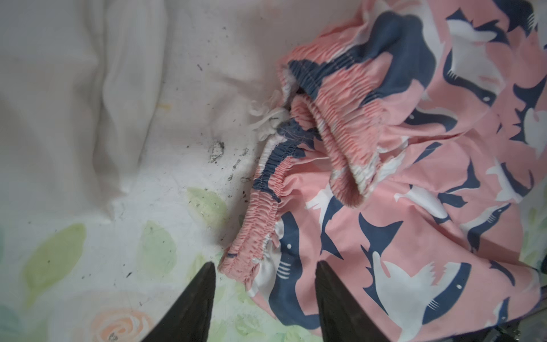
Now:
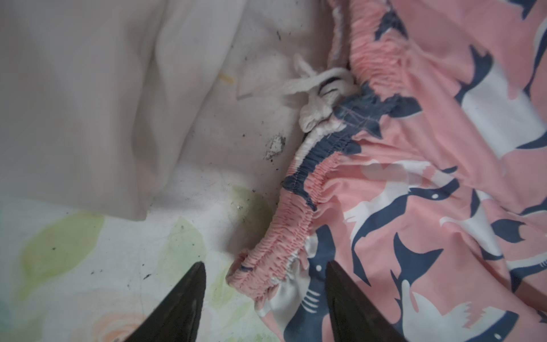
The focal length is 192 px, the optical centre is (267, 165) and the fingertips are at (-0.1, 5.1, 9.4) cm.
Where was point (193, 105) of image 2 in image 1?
[141, 131]
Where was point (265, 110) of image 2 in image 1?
[201, 124]
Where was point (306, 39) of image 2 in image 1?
[224, 66]
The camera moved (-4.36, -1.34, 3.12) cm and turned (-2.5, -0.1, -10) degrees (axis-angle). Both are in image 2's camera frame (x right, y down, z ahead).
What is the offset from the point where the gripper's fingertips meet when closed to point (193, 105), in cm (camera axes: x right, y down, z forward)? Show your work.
In image 1: (141, 131)
Lens distortion: small
Corrected for the turn = (141, 131) rotated by (2.5, 0.1, 10) degrees = (149, 101)
Disparity in x = 149 - 193 = -44 px
Pixels from centre = 149 - 267 = -118 px
Depth = (focal length * move right - pixels from centre * move ahead) / disparity = (192 * (-4.36) - (-118) * 3.12) / (-44) = (-837.12 - (-368.16)) / (-44) = -468.96 / (-44) = 10.7 cm
Right of the camera: about -4.1 cm
Down from the camera: about -3.1 cm
Offset = (right, down, depth) - fingertips = (-4.1, -3.1, 10.7) - (-0.1, 5.1, 9.4) = (-4.0, -8.2, 1.3) cm
Between the fingers? no
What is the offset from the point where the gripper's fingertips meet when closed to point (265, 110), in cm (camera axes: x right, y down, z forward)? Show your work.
In image 1: (201, 124)
Lens distortion: small
Corrected for the turn = (201, 124) rotated by (2.5, 0.1, 10) degrees = (210, 104)
Disparity in x = 210 - 265 = -55 px
Pixels from centre = 210 - 267 = -57 px
Depth = (focal length * move right - pixels from centre * move ahead) / disparity = (192 * (-4.36) - (-57) * 3.12) / (-55) = (-837.12 - (-177.84)) / (-55) = -659.28 / (-55) = 12.0 cm
Right of the camera: about -0.1 cm
Down from the camera: about -3.2 cm
Offset = (right, down, depth) - fingertips = (-0.1, -3.2, 12.0) - (-0.1, 5.1, 9.4) = (0.0, -8.3, 2.6) cm
Between the fingers? no
